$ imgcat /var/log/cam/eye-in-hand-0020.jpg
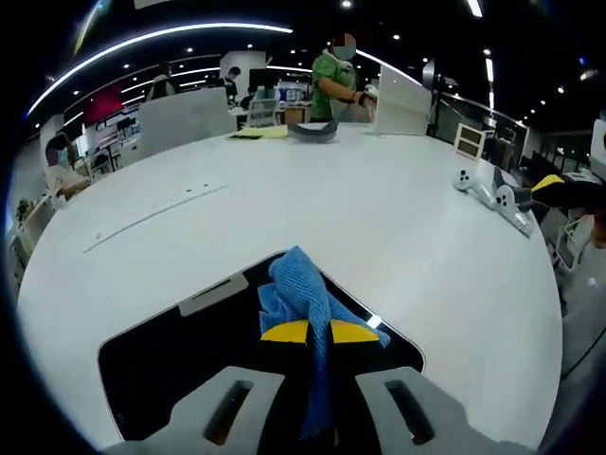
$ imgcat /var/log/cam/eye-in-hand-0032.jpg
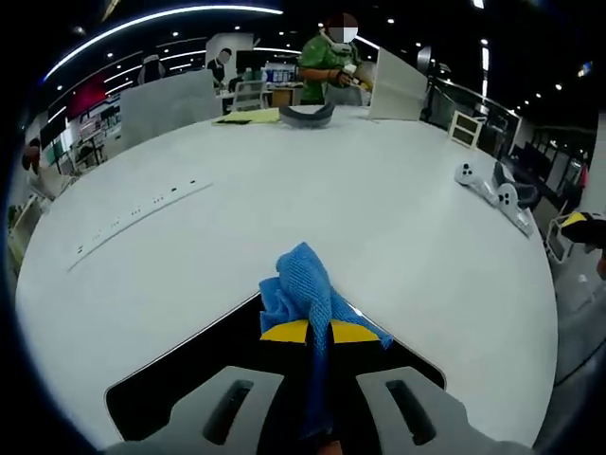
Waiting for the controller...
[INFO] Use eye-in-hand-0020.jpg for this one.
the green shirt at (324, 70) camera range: 1035mm
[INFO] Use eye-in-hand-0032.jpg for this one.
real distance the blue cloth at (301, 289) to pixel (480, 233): 291mm
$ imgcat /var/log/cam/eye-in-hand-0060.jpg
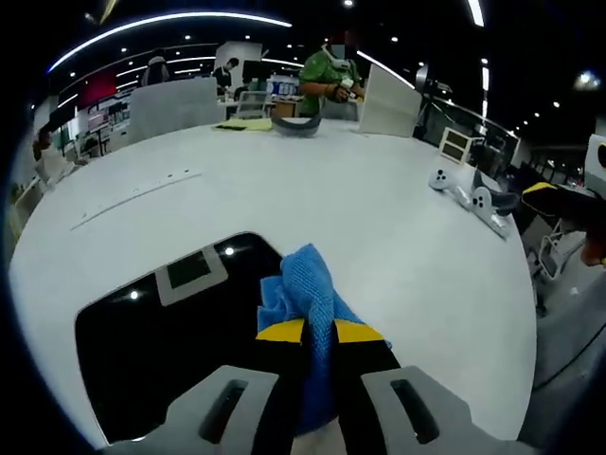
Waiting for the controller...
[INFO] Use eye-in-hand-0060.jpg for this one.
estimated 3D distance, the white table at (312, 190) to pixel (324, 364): 252mm
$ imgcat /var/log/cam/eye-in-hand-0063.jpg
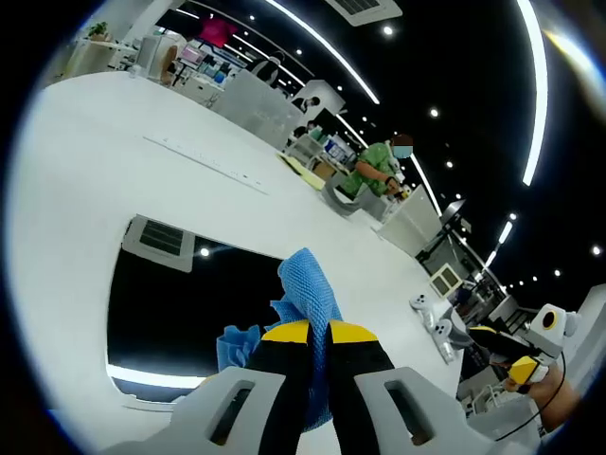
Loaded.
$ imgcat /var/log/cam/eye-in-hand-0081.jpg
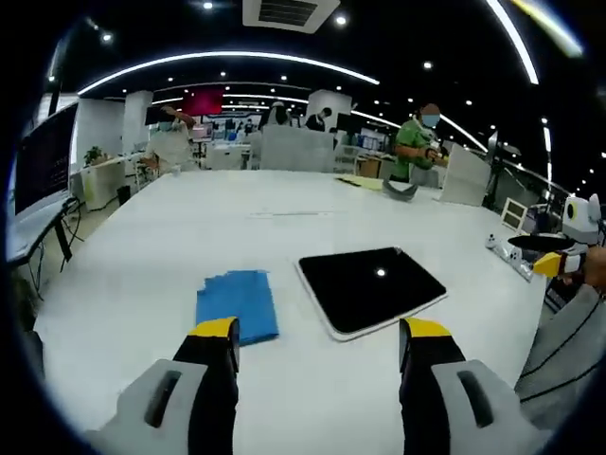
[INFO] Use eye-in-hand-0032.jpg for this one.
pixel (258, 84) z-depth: 2290mm
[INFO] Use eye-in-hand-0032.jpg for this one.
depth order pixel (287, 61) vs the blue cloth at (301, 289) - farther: pixel (287, 61)
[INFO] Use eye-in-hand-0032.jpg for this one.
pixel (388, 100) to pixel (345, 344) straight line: 1043mm
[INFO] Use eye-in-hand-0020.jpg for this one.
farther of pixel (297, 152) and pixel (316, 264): pixel (297, 152)
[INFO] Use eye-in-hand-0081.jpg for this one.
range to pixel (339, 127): 3726mm
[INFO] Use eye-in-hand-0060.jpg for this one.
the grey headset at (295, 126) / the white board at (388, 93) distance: 642mm
